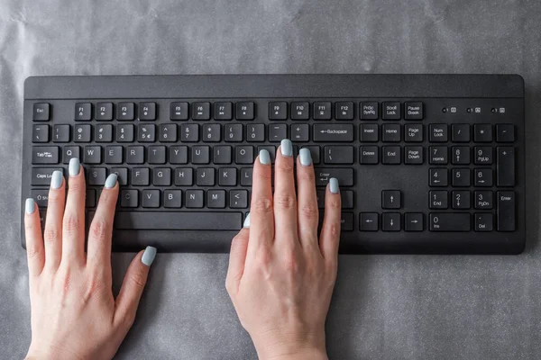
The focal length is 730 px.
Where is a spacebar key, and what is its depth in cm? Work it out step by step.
Pixel: (178, 220)
Opposite edges: (114, 220), (241, 221)
Apparent span = √((241 - 114)² + (221 - 220)²) = 127 px
Actual span ≈ 11.3 cm
Distance = focal length · actual span / apparent span = 730 · 11.3 / 127 = 65.0 cm
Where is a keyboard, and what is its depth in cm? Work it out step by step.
Pixel: (346, 129)
Opposite edges: (25, 143), (523, 165)
Apparent span = √((523 - 25)² + (165 - 143)²) = 498 px
Actual span ≈ 44.4 cm
Distance = focal length · actual span / apparent span = 730 · 44.4 / 498 = 65.1 cm
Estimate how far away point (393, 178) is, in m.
0.649
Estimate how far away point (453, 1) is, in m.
0.692
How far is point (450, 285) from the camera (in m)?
0.671
